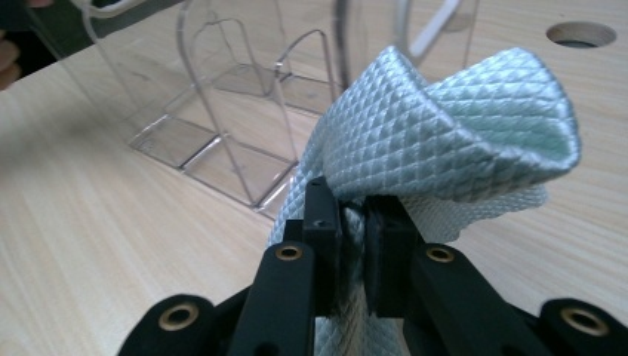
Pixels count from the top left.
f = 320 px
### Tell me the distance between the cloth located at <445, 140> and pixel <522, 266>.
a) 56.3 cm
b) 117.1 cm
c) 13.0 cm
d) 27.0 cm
c

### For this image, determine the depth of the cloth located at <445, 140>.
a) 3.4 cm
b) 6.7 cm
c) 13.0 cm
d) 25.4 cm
b

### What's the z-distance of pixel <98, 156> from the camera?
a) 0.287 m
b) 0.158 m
a

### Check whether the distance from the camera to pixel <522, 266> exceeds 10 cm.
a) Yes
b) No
a

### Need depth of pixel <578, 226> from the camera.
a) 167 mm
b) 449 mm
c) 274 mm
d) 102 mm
a

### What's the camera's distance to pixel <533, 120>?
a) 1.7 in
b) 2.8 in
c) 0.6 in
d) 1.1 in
b

